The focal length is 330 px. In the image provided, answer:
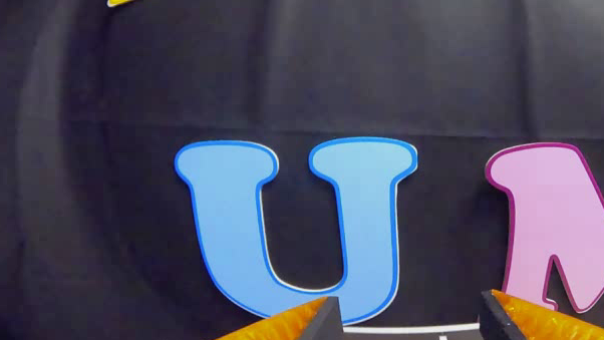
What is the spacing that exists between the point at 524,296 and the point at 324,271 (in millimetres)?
267

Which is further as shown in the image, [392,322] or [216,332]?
[216,332]

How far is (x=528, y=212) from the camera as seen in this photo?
1.017 ft

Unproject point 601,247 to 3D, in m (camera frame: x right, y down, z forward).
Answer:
(0.371, 0.135, 0.270)

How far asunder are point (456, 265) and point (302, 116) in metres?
0.285

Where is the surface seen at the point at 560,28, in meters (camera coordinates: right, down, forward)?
(0.322, -0.211, 0.275)

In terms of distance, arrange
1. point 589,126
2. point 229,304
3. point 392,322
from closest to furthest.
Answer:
point 589,126, point 392,322, point 229,304

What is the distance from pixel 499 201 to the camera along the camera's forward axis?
32.6 cm

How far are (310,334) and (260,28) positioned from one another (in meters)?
0.424

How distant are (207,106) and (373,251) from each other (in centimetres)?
31.1

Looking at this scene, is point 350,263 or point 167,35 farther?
point 167,35

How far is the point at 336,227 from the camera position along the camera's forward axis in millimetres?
388

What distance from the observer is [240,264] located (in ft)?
1.416

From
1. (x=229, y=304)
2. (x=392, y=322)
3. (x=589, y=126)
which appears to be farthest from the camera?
(x=229, y=304)

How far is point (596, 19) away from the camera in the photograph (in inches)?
9.79

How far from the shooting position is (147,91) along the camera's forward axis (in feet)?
1.563

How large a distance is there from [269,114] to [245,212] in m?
0.146

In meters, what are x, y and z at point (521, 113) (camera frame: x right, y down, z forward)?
(0.257, -0.074, 0.310)

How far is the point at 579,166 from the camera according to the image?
28.0 centimetres

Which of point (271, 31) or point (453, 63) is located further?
point (271, 31)

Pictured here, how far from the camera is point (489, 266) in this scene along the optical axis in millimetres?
335

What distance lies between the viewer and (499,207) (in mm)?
327

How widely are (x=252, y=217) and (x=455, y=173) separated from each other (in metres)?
0.264
